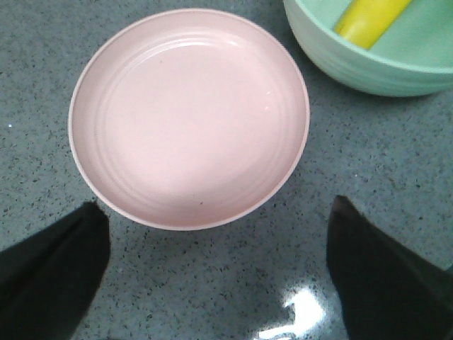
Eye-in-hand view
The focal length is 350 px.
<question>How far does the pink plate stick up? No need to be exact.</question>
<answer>26 mm</answer>
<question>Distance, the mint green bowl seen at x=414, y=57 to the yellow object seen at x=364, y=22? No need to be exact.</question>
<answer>64 mm</answer>
